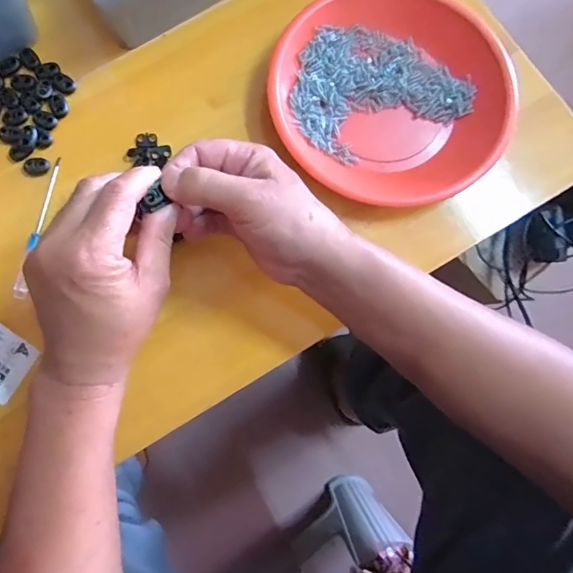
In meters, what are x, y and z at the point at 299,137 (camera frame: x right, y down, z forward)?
(0.009, -0.123, 0.382)

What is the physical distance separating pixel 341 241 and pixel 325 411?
630 mm

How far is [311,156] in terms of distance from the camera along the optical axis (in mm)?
385

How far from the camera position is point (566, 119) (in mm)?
440

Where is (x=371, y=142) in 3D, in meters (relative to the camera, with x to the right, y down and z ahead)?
(0.069, -0.123, 0.407)

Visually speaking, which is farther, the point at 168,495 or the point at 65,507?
the point at 168,495

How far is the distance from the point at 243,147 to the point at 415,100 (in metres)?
0.184

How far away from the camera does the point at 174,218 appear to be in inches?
11.63

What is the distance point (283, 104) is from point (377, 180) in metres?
0.102

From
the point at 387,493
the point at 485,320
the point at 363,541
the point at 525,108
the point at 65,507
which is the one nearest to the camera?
the point at 65,507

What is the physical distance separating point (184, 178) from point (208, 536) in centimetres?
70.6

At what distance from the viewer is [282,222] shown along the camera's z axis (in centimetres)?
28.4

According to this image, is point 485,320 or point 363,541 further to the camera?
point 363,541

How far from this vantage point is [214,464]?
2.738 ft

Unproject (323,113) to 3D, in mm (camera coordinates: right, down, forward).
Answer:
(30, -147, 395)

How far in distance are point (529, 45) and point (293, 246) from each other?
187.7 cm

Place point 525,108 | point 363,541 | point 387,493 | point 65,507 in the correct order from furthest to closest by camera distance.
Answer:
1. point 387,493
2. point 363,541
3. point 525,108
4. point 65,507

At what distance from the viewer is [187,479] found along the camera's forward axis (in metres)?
0.812

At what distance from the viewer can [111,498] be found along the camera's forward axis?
30.2 centimetres

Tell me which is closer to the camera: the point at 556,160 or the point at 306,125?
the point at 306,125

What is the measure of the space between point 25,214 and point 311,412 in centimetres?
63.3

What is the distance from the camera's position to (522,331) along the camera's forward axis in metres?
0.342

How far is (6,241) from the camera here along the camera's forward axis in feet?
1.204
